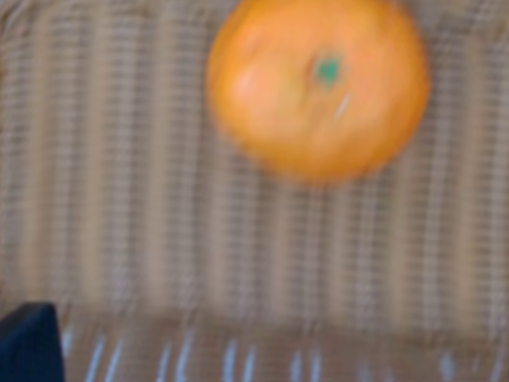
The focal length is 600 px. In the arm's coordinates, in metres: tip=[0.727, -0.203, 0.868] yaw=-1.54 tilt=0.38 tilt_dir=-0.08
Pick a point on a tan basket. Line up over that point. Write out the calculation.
Tan basket: pixel (212, 284)
Going straight down, the gripper lands at: (264, 246)
Offset right in the picture ≈ -0.020 m
Offset up in the picture ≈ -0.014 m
Picture right, in the arm's axes = (cos(yaw), sin(yaw)) = (cos(-1.54), sin(-1.54)) = (0.031, -1.000)
Picture up, in the arm's axes = (-sin(yaw), cos(yaw)) = (1.000, 0.031)
Move = offset right * picture right + offset up * picture up = -0.020 * (0.031, -1.000) + (-0.014) * (1.000, 0.031) = (-0.015, 0.020) m
Goal = tip + move = (0.727, -0.203) + (-0.015, 0.020) = (0.712, -0.183) m
Distance to move = sqrt((-0.015)^2 + 0.020^2) = 0.025 m
Lined up before moving (within 0.02 m)? 0.025 >= 0.02, so no
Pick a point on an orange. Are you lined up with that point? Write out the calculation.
Orange: pixel (319, 80)
Going straight down, the gripper lands at: (264, 246)
Offset right in the picture ≈ 0.015 m
Offset up in the picture ≈ 0.060 m
Picture right, in the arm's axes = (cos(yaw), sin(yaw)) = (cos(-1.54), sin(-1.54)) = (0.031, -1.000)
Picture up, in the arm's axes = (-sin(yaw), cos(yaw)) = (1.000, 0.031)
Move = offset right * picture right + offset up * picture up = 0.015 * (0.031, -1.000) + 0.060 * (1.000, 0.031) = (0.060, -0.013) m
Goal = tip + move = (0.727, -0.203) + (0.060, -0.013) = (0.787, -0.216) m
Distance to move = sqrt(0.060^2 + (-0.013)^2) = 0.061 m
Lined up (within 0.02 m)? 0.061 >= 0.02, so no
